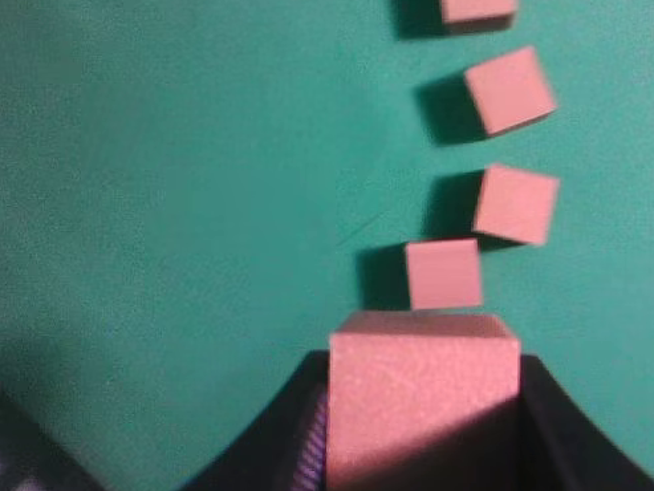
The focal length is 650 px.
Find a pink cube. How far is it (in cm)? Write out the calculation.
Position in the image: (445, 279)
Opposite edges: (408, 276), (479, 271)
Span in the image = √((479 - 408)² + (276 - 271)²) = 71 px
Real span ≈ 3.0 cm
Distance from the camera = focal length × real span / span in the image = 650 × 3.0 / 71 = 27.5 cm
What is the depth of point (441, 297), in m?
0.281
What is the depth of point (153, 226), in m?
0.321
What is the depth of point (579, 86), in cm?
30.9
